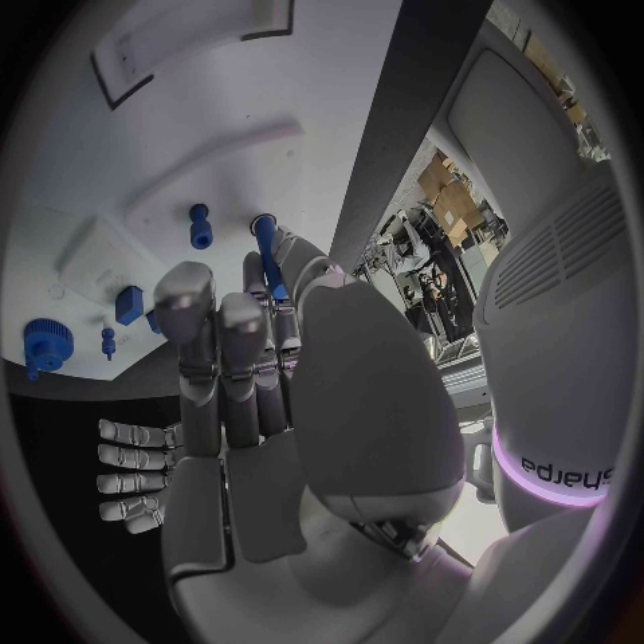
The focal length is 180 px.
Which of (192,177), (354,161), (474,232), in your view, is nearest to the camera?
(192,177)

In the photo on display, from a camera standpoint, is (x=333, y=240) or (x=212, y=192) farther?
(x=333, y=240)

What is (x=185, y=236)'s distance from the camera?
0.098 metres

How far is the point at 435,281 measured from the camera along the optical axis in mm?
2176

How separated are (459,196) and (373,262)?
1437 mm

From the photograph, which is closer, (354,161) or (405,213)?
(354,161)

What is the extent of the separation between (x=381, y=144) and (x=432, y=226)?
108.95 inches

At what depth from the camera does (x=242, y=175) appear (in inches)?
3.43

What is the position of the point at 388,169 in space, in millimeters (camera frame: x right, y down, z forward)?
(73, -126, 153)

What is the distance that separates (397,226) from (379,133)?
2483 millimetres

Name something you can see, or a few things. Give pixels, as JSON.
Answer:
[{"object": "blue peg", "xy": [266, 250]}]

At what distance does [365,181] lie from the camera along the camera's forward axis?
156 millimetres

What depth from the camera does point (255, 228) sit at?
0.122 metres

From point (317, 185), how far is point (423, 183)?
6.904 ft

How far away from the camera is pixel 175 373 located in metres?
0.304

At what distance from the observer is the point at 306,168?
0.110m

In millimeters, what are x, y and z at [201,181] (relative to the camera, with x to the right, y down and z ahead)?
(-64, -62, 76)

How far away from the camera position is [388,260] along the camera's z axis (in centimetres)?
225.4
